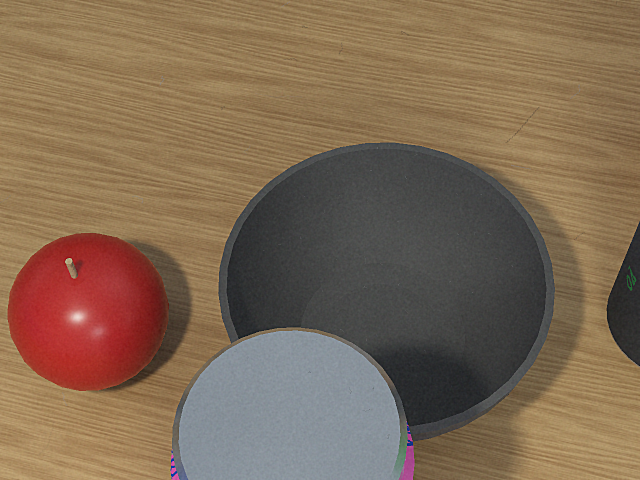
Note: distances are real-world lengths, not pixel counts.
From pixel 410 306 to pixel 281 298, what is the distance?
52mm

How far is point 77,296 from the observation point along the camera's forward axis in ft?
1.333

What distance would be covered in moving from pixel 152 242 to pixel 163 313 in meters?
0.062

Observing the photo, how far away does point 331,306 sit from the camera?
1.505 ft

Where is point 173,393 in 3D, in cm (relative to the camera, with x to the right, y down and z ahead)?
(-5.7, 6.0, 44.5)

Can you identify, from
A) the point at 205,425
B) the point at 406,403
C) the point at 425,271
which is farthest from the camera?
the point at 425,271

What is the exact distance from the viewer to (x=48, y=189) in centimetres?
49.6

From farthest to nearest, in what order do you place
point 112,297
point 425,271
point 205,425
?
1. point 425,271
2. point 112,297
3. point 205,425

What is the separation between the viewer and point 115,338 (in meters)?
0.408

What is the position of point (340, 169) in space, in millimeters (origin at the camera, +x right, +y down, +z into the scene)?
(8, -28, 448)

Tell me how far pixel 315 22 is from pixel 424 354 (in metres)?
0.181

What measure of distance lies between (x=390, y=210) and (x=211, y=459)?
0.190 meters

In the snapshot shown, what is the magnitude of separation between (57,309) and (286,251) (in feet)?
0.311

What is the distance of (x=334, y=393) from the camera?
0.992 feet

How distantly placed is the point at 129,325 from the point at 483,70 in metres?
0.213

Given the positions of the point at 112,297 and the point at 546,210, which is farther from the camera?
the point at 546,210

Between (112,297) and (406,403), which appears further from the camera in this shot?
(406,403)

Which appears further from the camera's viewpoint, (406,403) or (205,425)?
(406,403)

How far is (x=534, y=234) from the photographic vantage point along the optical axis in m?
0.421

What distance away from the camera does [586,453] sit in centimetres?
42.9

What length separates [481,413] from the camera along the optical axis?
38.9 cm

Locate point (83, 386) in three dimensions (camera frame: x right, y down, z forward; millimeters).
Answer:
(-87, 54, 420)

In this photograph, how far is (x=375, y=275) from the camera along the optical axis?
46.5 centimetres
